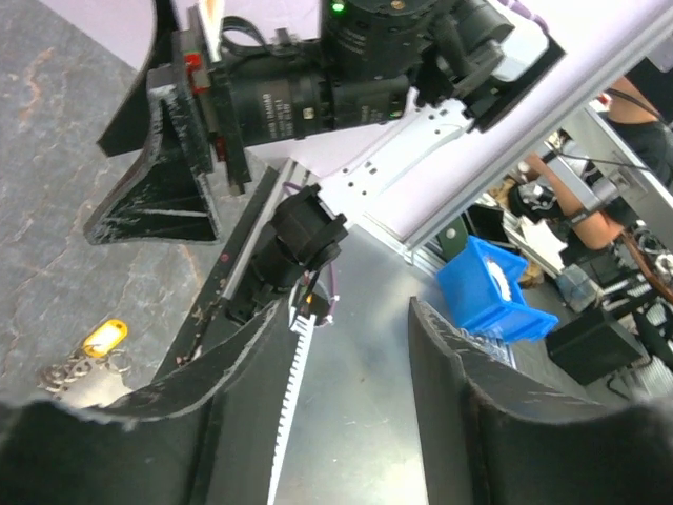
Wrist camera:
pixel column 501, row 245 camera depth (cm):
100.8
camera distance the yellow key at column 104, row 338 minus pixel column 139, row 109 (cm):
12.2
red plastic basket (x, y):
red plastic basket not found
